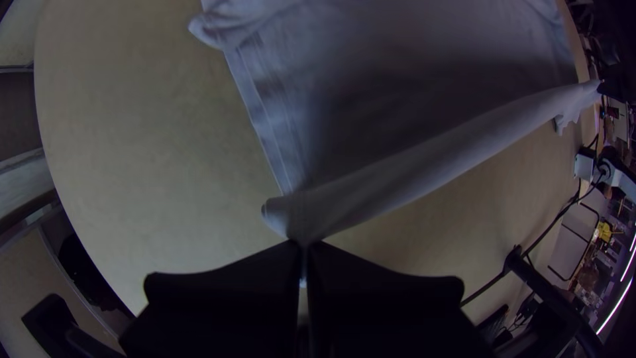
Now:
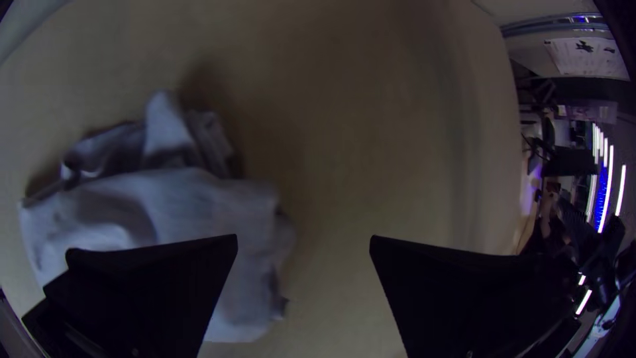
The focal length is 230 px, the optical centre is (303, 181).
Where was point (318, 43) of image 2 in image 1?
out of view
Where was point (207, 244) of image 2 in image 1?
on the gripper
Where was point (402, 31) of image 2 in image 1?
out of view
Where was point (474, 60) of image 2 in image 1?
out of view
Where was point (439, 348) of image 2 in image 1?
on the gripper
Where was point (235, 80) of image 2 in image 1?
out of view
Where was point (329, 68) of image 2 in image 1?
out of view
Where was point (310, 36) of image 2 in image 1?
out of view
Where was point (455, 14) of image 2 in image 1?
out of view
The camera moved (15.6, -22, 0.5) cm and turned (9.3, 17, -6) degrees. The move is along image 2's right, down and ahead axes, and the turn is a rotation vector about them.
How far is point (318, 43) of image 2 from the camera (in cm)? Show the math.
In image 1: out of view, so can't triangulate
Estimated depth: about 20.5 cm
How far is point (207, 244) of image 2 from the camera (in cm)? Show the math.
In image 1: it moves with the camera, so can't triangulate
Estimated depth: about 7.7 cm
